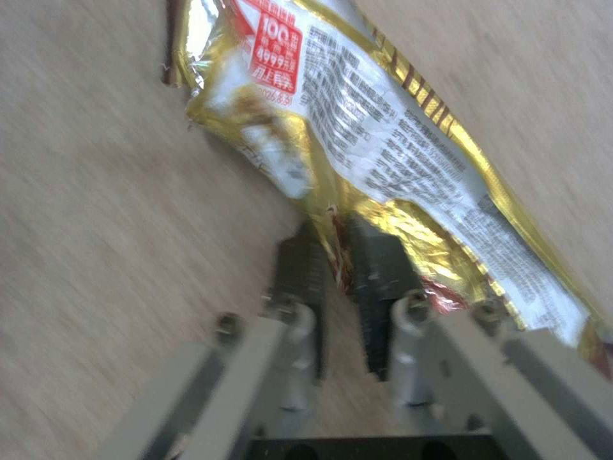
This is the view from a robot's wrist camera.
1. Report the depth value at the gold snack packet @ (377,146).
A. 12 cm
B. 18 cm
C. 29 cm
A.
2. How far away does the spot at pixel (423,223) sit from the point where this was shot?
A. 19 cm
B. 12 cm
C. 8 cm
B.
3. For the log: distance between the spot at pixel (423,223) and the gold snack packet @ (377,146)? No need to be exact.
3 cm.
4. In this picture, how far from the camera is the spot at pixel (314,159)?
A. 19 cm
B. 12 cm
B.
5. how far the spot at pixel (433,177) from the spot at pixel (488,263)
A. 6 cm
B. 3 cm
B.
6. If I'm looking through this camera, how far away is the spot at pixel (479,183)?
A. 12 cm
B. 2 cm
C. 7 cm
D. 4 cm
A.
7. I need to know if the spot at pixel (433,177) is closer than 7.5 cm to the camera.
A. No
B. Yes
A.
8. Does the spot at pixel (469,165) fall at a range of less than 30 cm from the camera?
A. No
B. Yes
B.
